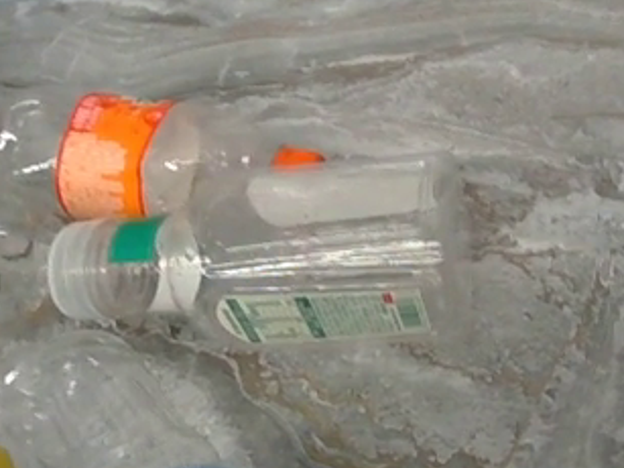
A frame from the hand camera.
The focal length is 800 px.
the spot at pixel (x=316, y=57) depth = 17 inches
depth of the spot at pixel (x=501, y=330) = 12 inches
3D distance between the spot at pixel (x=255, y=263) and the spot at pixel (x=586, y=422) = 5 inches
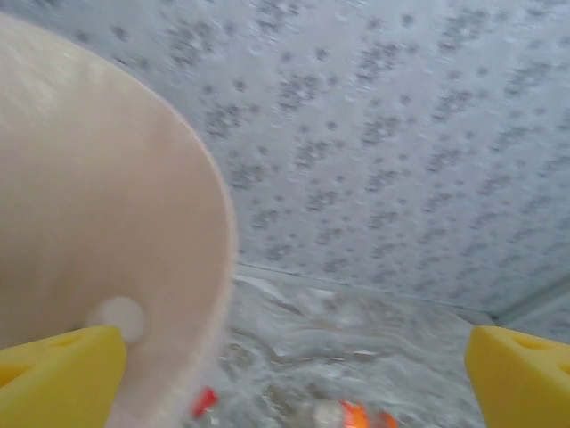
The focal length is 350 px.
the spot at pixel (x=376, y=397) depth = 21 inches
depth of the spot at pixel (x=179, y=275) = 9 inches
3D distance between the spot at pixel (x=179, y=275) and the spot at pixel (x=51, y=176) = 5 inches
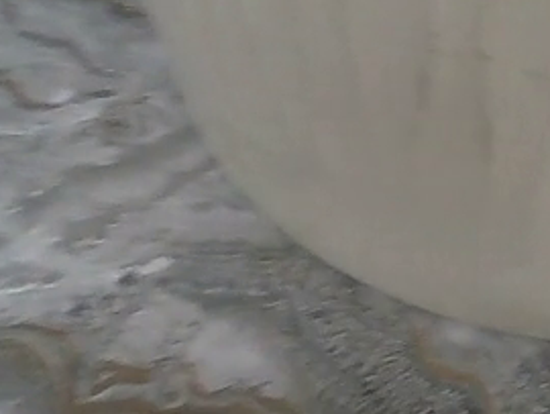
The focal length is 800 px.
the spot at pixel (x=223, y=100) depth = 6 inches
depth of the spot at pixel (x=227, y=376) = 7 inches
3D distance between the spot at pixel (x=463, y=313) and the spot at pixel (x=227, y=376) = 2 inches
